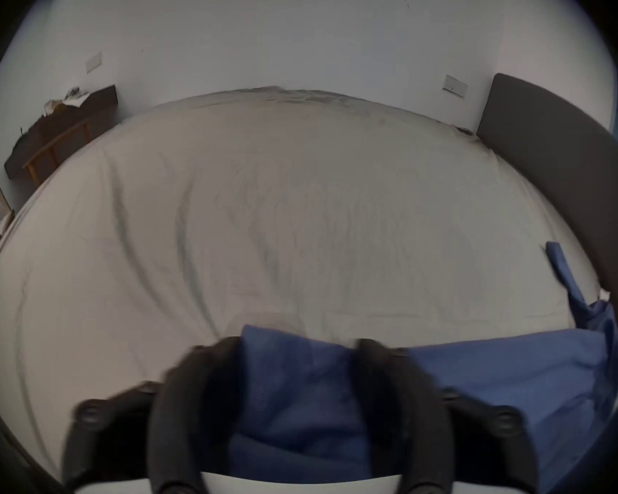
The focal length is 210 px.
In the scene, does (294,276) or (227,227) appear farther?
(227,227)

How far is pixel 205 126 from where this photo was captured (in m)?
0.366

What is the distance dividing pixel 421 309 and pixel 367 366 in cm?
6.7

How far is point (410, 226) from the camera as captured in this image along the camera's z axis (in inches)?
7.39

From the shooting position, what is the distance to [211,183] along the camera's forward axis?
20.5 cm

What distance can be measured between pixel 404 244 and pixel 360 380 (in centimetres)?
12.1

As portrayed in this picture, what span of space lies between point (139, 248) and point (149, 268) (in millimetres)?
29

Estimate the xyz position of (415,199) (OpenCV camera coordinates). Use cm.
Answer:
(12.9, -5.8, 22.4)

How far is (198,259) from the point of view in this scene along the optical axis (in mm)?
136

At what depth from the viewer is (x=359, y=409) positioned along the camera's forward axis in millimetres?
84

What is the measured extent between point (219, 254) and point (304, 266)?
63mm

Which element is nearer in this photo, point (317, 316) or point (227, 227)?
point (317, 316)

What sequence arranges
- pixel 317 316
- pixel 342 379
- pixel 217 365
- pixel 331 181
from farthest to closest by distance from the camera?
pixel 331 181 → pixel 317 316 → pixel 342 379 → pixel 217 365

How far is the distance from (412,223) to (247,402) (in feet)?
0.666

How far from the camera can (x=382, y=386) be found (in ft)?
0.228

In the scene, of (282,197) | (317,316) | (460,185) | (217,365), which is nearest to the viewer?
(217,365)

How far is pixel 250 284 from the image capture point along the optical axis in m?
0.128

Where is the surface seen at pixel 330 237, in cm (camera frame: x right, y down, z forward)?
(1.7, -0.7, 16.4)

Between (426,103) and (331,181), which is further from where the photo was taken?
(426,103)

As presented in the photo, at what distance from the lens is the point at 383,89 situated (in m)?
0.834

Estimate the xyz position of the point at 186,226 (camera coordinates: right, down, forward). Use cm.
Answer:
(-10.6, -1.9, 15.8)

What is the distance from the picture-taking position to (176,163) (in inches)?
9.37

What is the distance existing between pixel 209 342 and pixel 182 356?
0.019 metres
